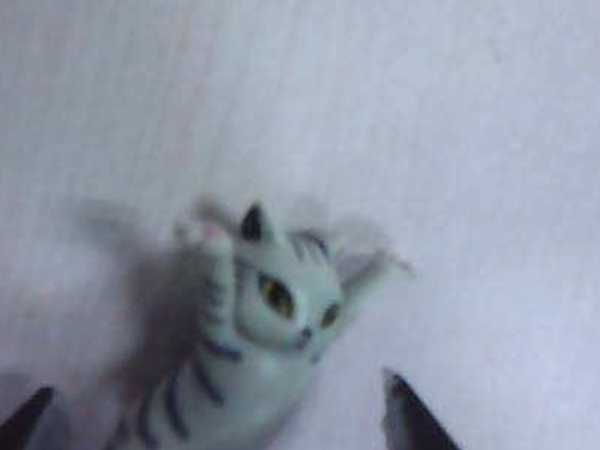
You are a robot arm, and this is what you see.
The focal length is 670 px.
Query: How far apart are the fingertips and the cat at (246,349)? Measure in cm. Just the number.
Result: 0.8
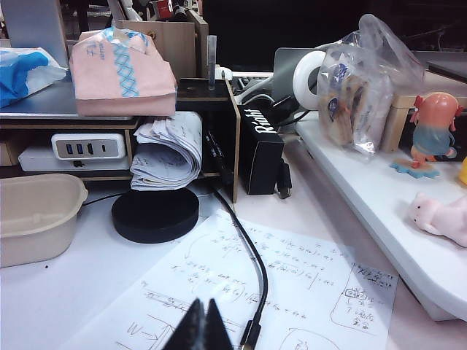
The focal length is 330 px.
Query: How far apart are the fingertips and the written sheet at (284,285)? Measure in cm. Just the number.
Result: 23.8
